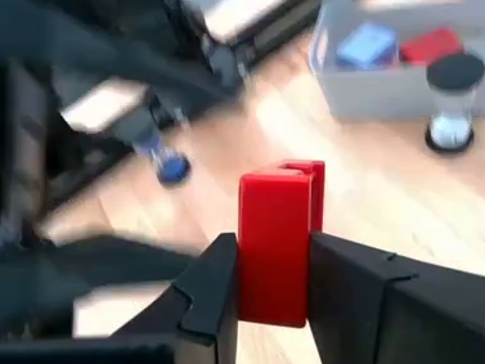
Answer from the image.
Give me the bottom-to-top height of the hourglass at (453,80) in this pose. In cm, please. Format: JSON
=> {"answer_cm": 9.9}
